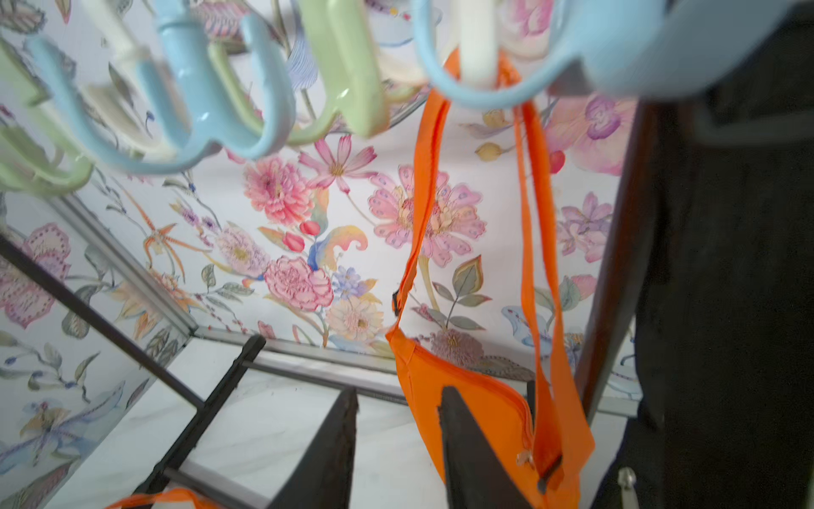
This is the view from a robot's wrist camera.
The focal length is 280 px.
How far must I push the gripper forward so the fingertips line up with the light-blue hook @ (218, 130) (centimetres)? 4.4
Would you need to slide right to line up with the light-blue hook @ (218, 130)? (yes/no) No
In the wrist cam, what up/down offset separates the end effector's pointing axis from the light-blue hook @ (218, 130) (centimetres)? Positive means up. 7.6
